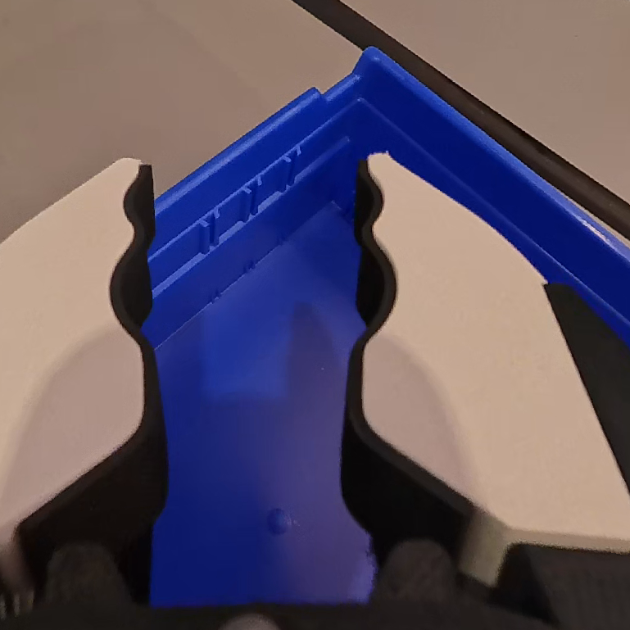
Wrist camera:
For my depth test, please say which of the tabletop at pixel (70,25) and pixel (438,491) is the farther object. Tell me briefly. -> The tabletop at pixel (70,25) is further away.
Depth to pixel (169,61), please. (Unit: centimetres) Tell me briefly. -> Approximately 36.7 centimeters.
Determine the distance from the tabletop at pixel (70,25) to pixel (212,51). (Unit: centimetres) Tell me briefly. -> Approximately 8.8 centimeters.
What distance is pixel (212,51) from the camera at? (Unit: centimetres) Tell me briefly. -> It's about 37.5 centimeters away.
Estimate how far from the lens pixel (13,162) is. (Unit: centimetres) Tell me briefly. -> It's roughly 32.9 centimeters from the lens.
